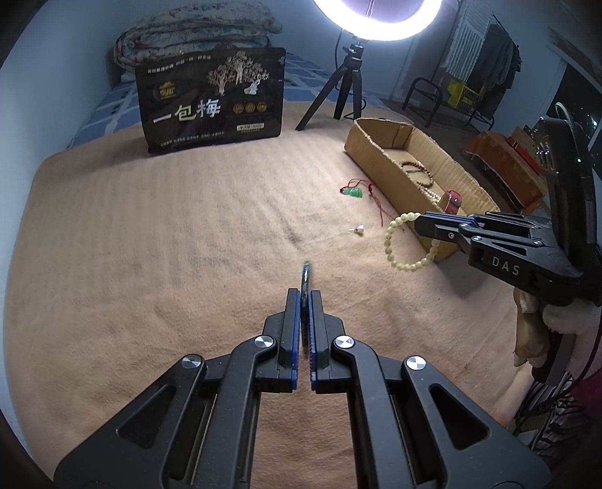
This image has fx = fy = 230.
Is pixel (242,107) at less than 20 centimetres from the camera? No
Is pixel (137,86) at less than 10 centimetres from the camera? No
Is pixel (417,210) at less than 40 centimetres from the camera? Yes
